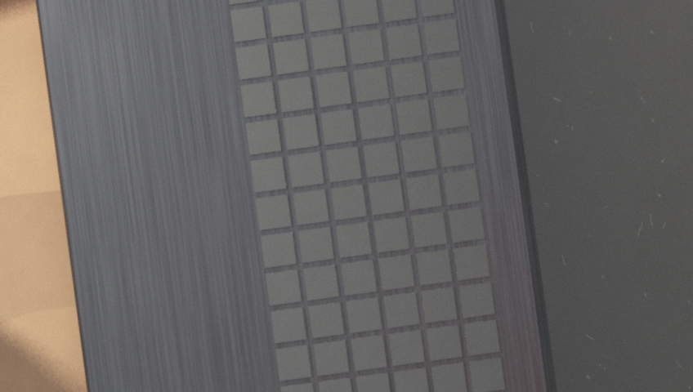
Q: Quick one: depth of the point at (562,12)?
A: That's 51.9 cm.
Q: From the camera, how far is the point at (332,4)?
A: I'd say 56.7 cm.
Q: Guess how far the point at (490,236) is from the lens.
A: Looks like 56.7 cm.
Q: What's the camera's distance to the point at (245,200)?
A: The camera is 56.7 cm from the point at (245,200).
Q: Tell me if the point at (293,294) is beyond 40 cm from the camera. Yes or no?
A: Yes.
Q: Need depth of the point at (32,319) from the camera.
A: Roughly 57.9 cm from the viewpoint.
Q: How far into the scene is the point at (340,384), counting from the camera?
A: 56.6 cm from the camera.
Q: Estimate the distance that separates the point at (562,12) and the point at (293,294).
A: Around 18.9 cm, point to point.
